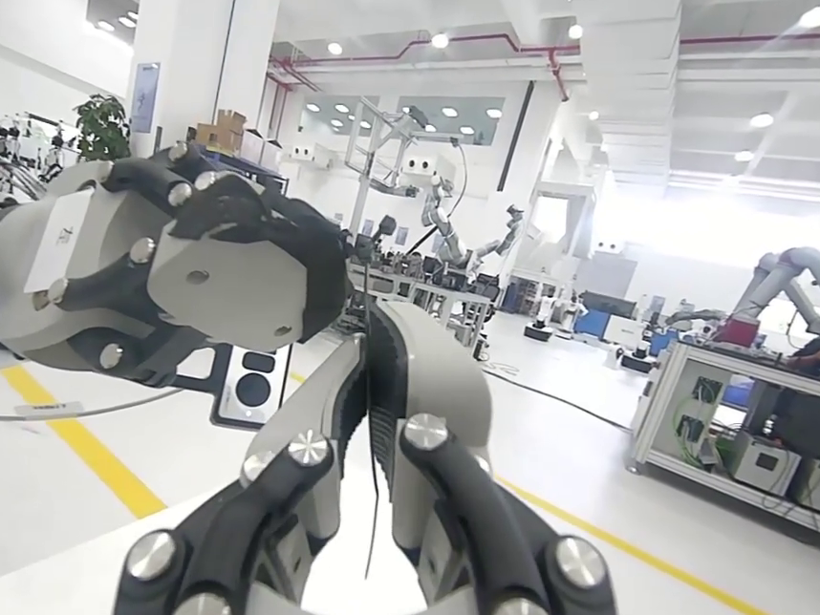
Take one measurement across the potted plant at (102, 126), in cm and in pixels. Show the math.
True size ~ 52.0 cm
Opposite edges: (78, 128), (128, 125)
Size in pixels = sqrt((128 - 78)**2 + (128 - 125)**2) = 50 px
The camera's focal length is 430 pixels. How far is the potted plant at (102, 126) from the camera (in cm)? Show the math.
Depth = focal length * true size / size in pixels = 430 * 52.0 / 50 = 447.2 cm
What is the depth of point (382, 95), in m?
6.915
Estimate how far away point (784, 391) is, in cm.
269.5
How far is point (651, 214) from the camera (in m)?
6.463
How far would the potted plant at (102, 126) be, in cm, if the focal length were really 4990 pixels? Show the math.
Depth = focal length * true size / size in pixels = 4990 * 52.0 / 50 = 5189.6 cm
